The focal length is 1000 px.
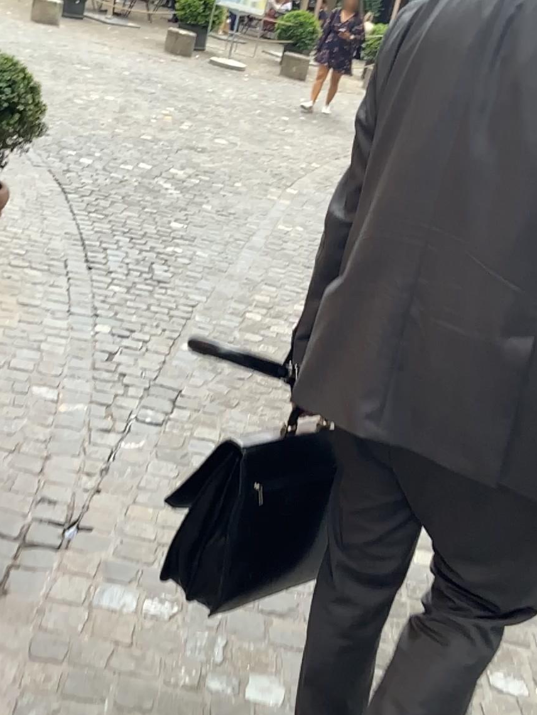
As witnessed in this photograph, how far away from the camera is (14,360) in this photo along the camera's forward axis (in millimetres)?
3470

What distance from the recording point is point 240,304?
460 centimetres

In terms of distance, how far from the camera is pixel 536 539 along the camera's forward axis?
1.45 metres

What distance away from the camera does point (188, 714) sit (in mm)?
1985

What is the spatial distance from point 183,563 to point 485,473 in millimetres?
570

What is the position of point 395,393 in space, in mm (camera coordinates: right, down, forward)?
(179, 51, 1417)

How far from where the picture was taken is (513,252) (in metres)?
1.26

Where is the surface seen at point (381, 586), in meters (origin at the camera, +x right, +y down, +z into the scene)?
(0.19, 0.38, 1.68)

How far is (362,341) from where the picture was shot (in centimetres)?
139

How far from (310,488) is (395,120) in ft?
2.09

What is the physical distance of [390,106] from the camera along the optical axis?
1363 mm

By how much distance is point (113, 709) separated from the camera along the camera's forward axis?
1949 mm

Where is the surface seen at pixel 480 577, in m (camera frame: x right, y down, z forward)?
(0.31, 0.33, 1.50)

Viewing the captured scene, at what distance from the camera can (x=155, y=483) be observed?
2.92 m

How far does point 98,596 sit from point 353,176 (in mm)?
1260
